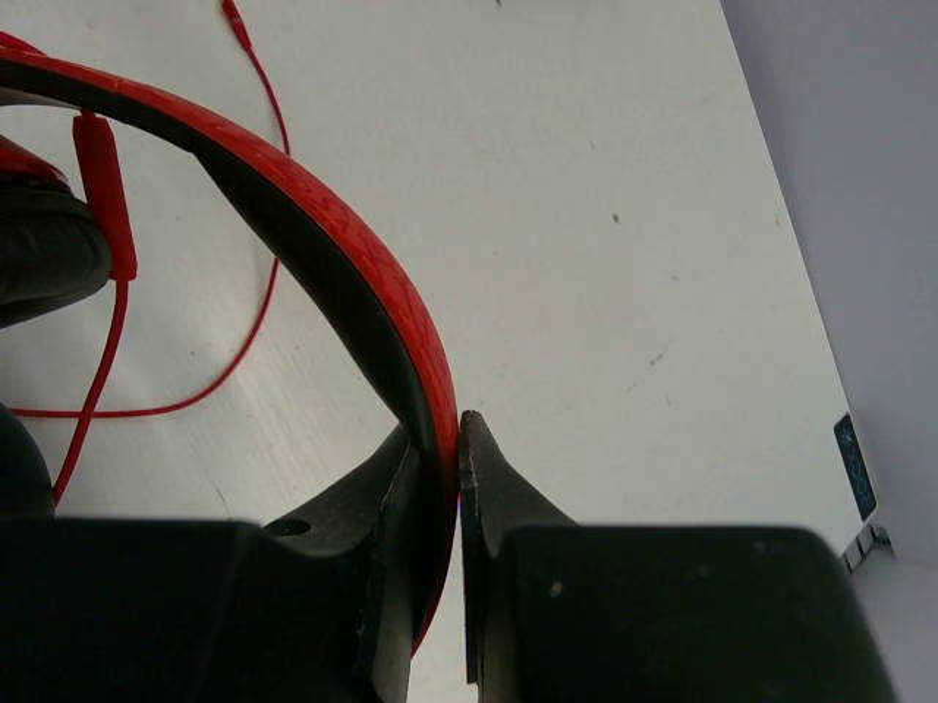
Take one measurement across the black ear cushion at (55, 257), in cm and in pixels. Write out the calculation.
Physical size ≈ 2.8 cm
Opposite edges: (55, 191), (55, 309)
Apparent size = 309 − 191 = 118 px
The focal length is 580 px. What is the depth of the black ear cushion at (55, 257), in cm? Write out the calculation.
Depth = focal length × physical size ÷ apparent size = 580 × 2.8 ÷ 118 = 13.8 cm
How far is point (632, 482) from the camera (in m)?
0.424
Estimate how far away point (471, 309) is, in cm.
36.5
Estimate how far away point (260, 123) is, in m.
0.307
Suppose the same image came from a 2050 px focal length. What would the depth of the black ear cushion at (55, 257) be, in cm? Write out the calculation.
Depth = focal length × physical size ÷ apparent size = 2050 × 2.8 ÷ 118 = 48.6 cm
